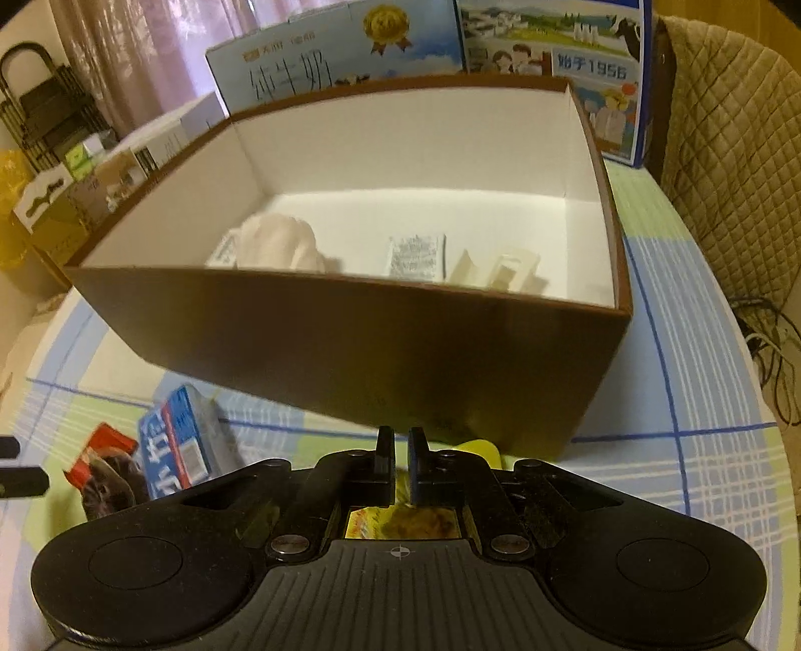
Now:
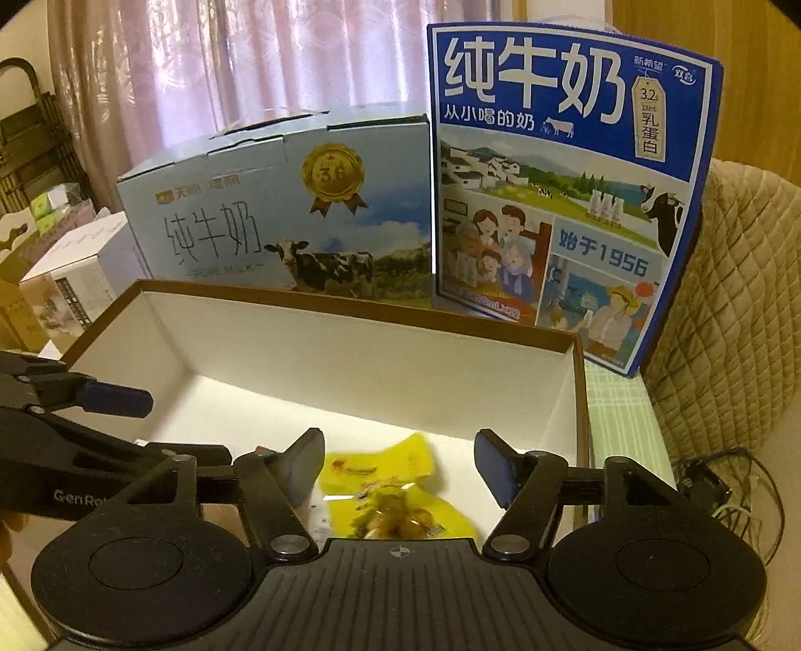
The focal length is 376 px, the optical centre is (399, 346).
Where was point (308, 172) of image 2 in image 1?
[368, 24]
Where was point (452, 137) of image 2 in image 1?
[468, 4]
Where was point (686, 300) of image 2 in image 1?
[679, 126]
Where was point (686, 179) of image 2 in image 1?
[637, 7]
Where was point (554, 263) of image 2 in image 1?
hidden
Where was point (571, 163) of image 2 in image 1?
[555, 8]
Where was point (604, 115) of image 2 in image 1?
out of view
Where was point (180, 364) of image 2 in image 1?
[259, 188]
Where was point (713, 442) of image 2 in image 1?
[737, 286]
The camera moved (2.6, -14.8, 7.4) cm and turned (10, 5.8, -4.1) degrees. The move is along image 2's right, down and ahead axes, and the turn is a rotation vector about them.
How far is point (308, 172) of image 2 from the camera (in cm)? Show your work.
Match in image 1: (368, 24)
Lens distortion: too large to triangulate
Estimated depth ≈ 25.0 cm
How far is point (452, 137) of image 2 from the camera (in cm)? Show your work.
Match in image 1: (468, 4)
Lens distortion: too large to triangulate
Estimated depth ≈ 27.7 cm
